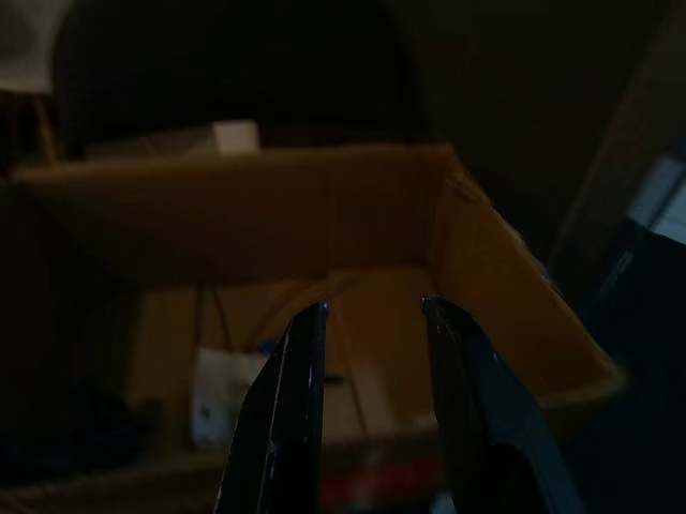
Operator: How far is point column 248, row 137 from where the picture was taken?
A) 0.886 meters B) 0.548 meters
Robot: B
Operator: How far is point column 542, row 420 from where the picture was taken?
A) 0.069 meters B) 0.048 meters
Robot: A
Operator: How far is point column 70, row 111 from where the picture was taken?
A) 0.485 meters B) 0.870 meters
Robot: A
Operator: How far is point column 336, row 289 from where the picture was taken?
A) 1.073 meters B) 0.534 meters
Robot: B
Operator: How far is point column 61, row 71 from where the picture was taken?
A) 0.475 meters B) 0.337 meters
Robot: A
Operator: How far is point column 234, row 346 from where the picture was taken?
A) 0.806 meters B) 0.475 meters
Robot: B
